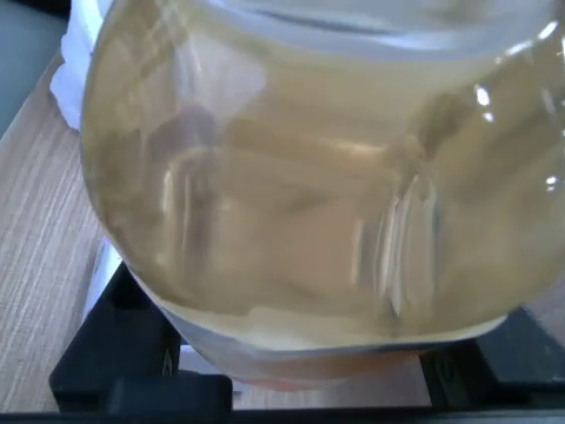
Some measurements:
The camera depth at the spot at pixel (84,213) is 0.334 metres.
The spot at pixel (61,81) is at a depth of 0.373 metres.
From the viewpoint of this photo, the spot at pixel (15,302) is 0.265 metres away.
As the crow flies, the spot at pixel (15,302) to the spot at pixel (84,213) is 0.096 metres.
Between the spot at pixel (58,287) and the spot at pixel (30,79), the one that lies farther from the camera is the spot at pixel (30,79).
